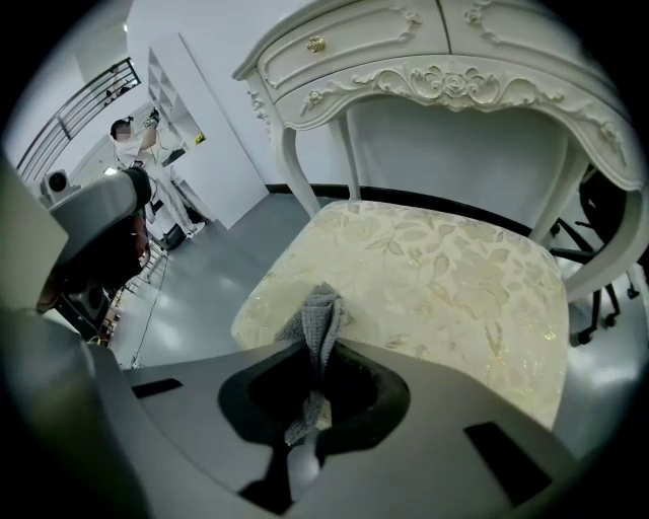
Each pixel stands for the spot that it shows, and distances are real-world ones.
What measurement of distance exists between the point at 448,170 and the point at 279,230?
1008 millimetres

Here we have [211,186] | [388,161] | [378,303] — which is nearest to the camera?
[378,303]

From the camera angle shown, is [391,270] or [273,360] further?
[391,270]

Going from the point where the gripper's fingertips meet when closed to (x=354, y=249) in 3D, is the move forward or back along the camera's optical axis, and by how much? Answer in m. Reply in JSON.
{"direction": "forward", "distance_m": 0.044}

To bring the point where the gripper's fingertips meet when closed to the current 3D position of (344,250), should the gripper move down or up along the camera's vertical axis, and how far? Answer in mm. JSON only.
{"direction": "up", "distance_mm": 65}

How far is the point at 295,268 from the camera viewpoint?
0.163m

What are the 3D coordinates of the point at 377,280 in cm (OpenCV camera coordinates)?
(4.7, 1.5, 12.4)

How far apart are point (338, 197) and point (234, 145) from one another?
1.048 meters

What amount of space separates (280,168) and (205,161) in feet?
3.500

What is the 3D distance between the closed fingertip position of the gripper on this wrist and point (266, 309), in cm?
6.1

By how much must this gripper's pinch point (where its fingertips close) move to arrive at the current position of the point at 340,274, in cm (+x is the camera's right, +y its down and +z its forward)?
(2.4, -4.2, 3.3)

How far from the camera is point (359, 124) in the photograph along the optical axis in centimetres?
54.7

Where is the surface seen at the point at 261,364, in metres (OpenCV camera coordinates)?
(-0.031, 0.053, 0.068)

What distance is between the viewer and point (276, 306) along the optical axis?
0.142 m

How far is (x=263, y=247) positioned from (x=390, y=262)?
3.205 ft

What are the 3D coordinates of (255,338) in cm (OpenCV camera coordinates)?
(-6.3, 7.2, 13.1)

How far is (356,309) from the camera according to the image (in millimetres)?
115

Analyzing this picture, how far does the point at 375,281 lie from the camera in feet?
0.405

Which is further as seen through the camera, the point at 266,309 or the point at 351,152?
the point at 351,152

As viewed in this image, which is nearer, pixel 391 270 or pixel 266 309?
pixel 391 270

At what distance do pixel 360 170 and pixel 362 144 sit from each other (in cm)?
14.7

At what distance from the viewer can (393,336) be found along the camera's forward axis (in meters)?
0.095

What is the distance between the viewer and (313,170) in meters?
0.941

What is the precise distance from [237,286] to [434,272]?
982 millimetres

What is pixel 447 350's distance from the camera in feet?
0.251

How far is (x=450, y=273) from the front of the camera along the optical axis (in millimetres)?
104

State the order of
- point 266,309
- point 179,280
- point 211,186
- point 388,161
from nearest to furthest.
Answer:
point 266,309 < point 388,161 < point 211,186 < point 179,280
